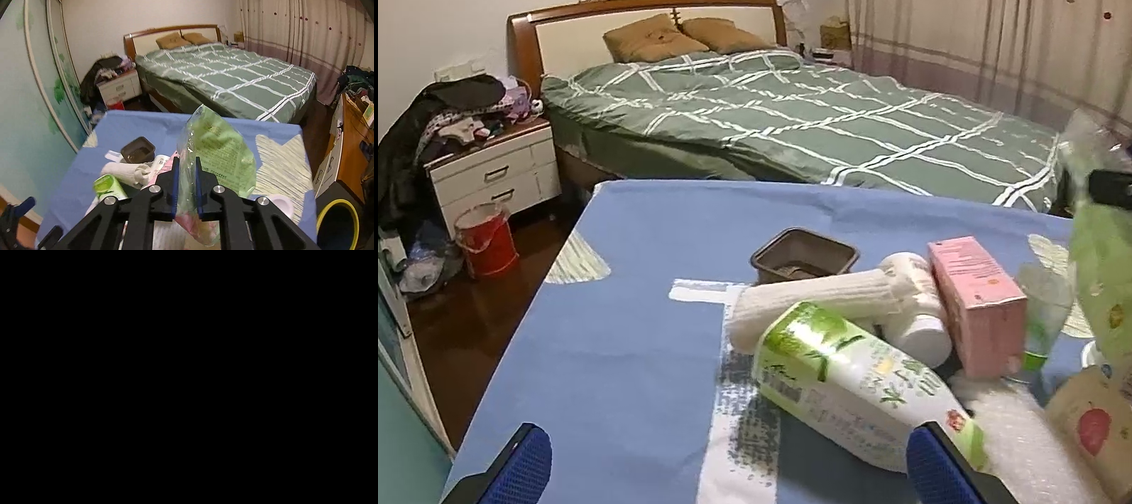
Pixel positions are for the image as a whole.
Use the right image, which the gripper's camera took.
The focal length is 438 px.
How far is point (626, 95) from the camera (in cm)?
163.9
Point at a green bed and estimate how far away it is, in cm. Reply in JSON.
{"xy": [798, 124], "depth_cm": 129.1}
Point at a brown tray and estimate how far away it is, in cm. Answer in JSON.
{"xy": [801, 261], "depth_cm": 34.6}
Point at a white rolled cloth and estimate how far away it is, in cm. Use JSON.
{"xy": [819, 296], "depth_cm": 25.8}
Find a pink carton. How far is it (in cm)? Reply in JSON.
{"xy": [975, 296], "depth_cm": 21.5}
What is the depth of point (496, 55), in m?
1.665
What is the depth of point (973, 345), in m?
0.211
